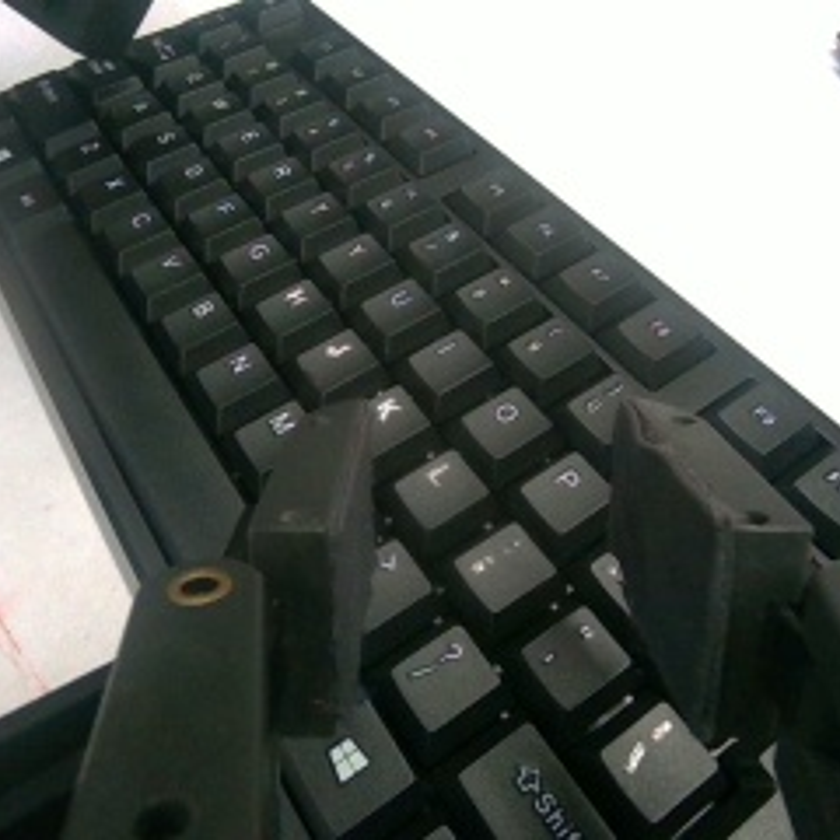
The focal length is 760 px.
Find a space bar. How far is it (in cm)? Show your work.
Pixel: (183, 488)
Opposite edges: (88, 410), (164, 372)
Span in pixels = sqrt((164 - 88)^2 + (410 - 372)^2) = 85 px
Physical span ≈ 1.7 cm
Depth = focal length * physical span / span in pixels = 760 * 1.7 / 85 = 15.2 cm
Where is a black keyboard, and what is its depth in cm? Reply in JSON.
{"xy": [274, 250], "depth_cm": 18.0}
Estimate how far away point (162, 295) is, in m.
0.174
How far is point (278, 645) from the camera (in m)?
0.071
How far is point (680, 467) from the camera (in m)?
0.080
